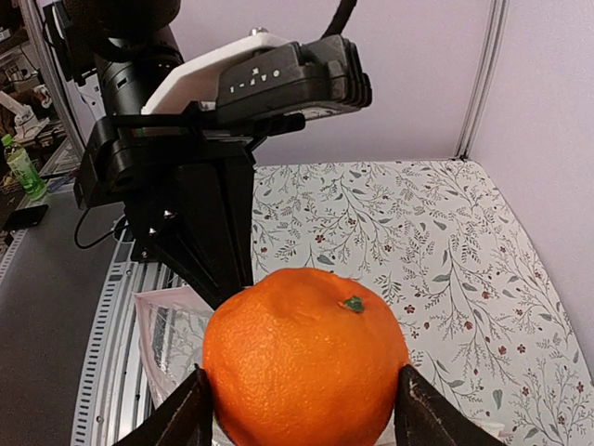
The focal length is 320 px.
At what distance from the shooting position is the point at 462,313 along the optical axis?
18.13 inches

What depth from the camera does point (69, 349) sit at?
16.45 inches

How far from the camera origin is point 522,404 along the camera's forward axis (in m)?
0.338

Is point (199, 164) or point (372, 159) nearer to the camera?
point (199, 164)

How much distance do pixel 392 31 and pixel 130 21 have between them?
61.3 cm

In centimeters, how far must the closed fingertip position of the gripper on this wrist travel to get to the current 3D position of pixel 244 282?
6.4

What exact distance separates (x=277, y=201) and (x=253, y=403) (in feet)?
1.936

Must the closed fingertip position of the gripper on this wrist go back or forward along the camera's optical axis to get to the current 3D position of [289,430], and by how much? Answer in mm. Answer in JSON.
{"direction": "back", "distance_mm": 21}

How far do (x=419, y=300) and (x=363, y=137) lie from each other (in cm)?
44.0

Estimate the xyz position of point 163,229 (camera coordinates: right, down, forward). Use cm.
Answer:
(-6.8, 0.4, 15.1)

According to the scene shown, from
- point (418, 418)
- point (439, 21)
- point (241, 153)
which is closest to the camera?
point (418, 418)

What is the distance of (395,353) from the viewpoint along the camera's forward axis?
0.090 metres

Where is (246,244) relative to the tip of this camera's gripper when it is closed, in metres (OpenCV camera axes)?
(-0.026, -0.041, 0.057)

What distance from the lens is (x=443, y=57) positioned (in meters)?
0.611

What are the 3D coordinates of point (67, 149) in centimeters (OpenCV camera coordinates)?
(-80.8, -25.1, 88.4)

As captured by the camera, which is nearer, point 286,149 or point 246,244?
point 246,244

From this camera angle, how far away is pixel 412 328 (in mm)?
451

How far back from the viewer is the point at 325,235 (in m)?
0.589

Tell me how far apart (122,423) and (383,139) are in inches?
31.78

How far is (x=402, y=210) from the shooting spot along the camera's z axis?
0.630 meters

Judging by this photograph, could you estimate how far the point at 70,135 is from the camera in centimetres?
63.8

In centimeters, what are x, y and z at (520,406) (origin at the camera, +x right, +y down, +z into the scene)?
(33.4, 27.9, 33.8)

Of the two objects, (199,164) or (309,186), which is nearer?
(199,164)

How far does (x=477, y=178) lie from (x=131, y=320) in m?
0.812

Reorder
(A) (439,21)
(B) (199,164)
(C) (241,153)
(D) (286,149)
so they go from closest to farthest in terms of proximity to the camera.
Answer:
(B) (199,164) → (C) (241,153) → (A) (439,21) → (D) (286,149)

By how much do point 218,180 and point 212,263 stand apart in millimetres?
38

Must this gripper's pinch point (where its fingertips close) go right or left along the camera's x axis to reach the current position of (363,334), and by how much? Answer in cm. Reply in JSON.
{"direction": "right", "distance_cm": 1.7}
